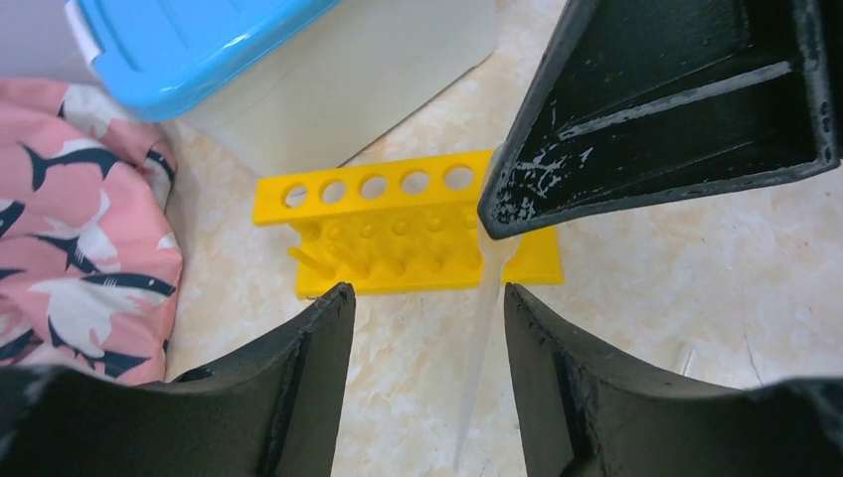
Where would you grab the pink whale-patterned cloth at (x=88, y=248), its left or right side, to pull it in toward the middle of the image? right
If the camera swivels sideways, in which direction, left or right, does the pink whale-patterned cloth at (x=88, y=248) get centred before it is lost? left
